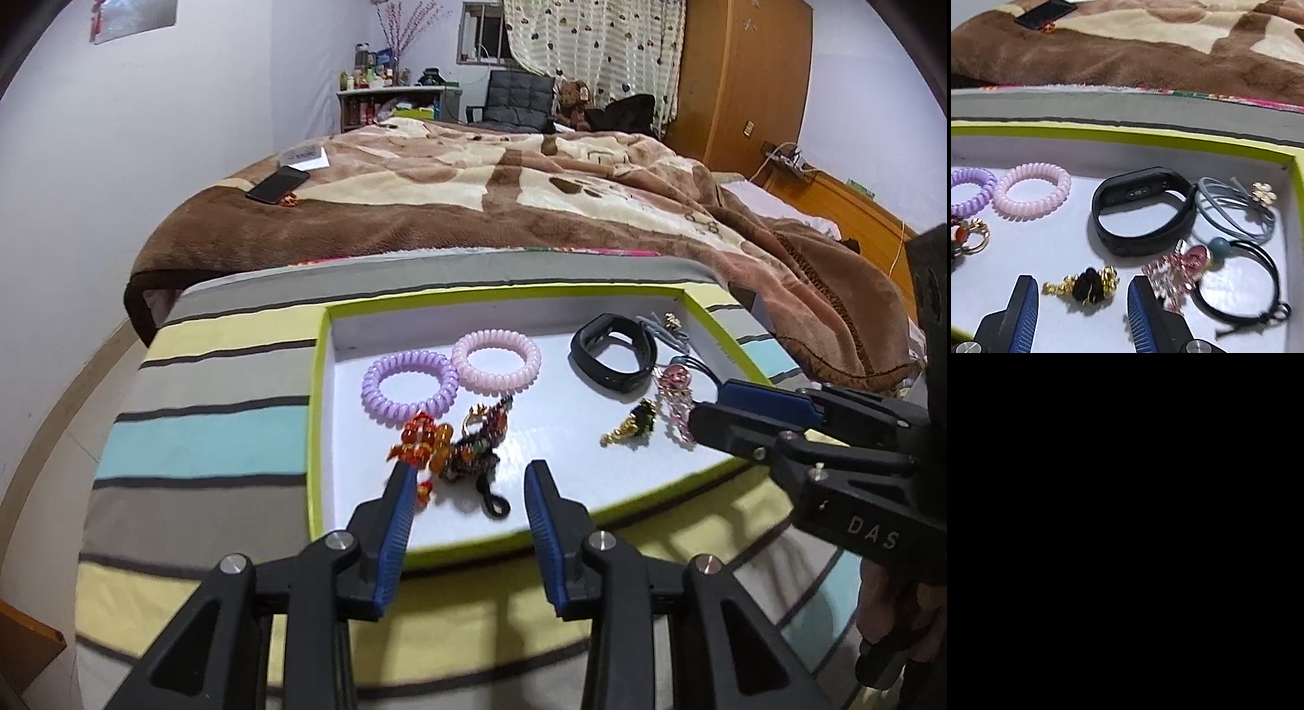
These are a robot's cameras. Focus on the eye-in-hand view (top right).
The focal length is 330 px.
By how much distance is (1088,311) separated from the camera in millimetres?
160

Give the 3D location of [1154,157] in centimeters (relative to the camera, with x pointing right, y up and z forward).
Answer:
(1.8, 1.3, 22.5)

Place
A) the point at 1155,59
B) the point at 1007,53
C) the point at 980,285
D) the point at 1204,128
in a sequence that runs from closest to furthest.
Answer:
1. the point at 980,285
2. the point at 1204,128
3. the point at 1155,59
4. the point at 1007,53

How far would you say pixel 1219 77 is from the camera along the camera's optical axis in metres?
0.478

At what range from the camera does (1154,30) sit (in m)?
0.659

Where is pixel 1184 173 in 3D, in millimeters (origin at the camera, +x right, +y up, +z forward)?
(39, 3, 224)

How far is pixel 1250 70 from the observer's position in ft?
1.649

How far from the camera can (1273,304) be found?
15.5cm

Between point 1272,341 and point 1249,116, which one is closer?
point 1272,341

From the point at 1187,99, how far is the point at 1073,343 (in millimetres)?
236

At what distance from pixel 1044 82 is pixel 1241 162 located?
0.432 meters

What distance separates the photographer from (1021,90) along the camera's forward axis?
35.2 cm

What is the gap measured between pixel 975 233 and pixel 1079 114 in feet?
0.485

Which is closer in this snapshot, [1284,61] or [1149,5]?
[1284,61]

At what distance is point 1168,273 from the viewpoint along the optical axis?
16.7cm

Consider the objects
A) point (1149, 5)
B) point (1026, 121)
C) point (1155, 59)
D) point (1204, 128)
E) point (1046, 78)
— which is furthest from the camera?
point (1149, 5)

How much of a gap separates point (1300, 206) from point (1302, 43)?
1.902 ft

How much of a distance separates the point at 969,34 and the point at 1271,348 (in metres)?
0.810

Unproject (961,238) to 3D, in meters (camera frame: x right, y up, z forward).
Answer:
(-0.101, -0.038, 0.184)

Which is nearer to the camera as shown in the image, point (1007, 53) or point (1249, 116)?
point (1249, 116)

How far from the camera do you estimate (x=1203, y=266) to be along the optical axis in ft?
0.542

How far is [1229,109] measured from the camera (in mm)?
292

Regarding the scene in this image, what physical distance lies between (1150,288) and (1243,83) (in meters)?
0.450
